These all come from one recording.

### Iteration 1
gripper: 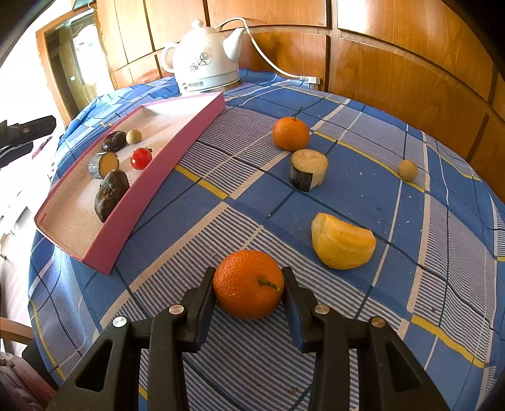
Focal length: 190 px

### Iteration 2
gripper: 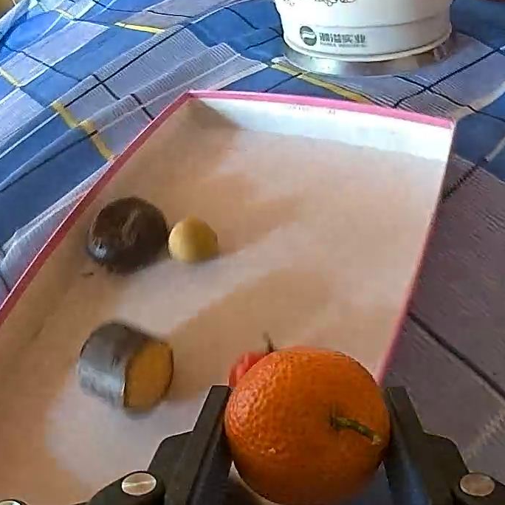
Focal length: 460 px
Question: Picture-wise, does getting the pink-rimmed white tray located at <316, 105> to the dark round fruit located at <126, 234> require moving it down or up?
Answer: Down

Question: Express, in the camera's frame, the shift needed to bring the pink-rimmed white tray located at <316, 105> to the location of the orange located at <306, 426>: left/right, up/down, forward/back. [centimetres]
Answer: 0.6 cm left / 13.7 cm down / 17.4 cm back

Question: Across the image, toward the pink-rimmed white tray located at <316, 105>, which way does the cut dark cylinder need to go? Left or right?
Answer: Right

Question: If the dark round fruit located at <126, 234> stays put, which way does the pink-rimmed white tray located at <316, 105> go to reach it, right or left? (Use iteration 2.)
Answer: Left

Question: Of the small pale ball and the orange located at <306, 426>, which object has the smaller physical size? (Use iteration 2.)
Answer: The small pale ball

